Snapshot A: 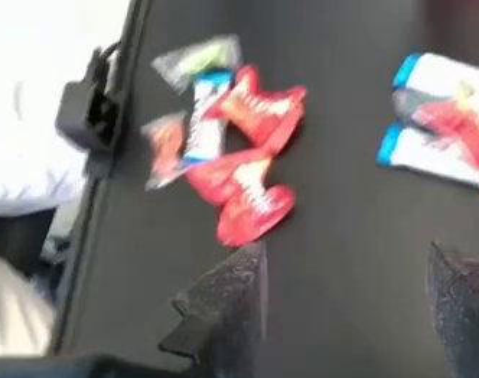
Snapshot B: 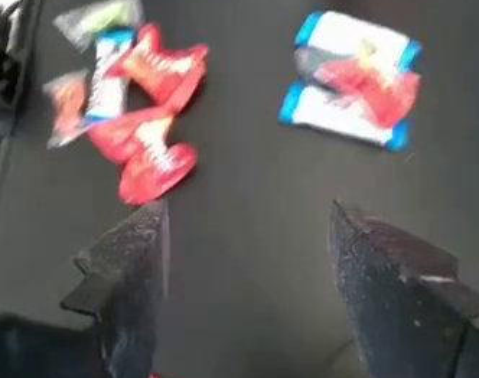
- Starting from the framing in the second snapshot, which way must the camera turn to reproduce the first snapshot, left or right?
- Left
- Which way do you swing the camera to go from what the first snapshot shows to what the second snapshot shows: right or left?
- Right
